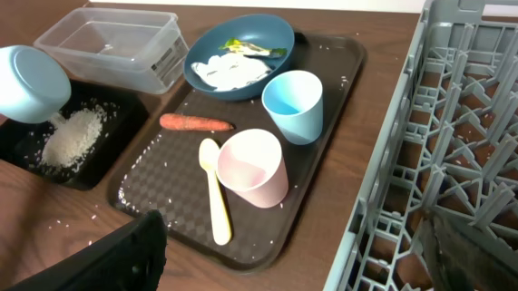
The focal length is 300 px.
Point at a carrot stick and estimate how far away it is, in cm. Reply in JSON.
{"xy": [172, 121], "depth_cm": 47.0}
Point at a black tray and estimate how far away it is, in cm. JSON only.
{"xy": [154, 186], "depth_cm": 43.3}
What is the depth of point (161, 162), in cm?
45.7
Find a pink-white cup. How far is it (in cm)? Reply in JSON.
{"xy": [250, 169], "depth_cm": 36.9}
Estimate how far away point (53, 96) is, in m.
0.423
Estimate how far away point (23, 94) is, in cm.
39.1
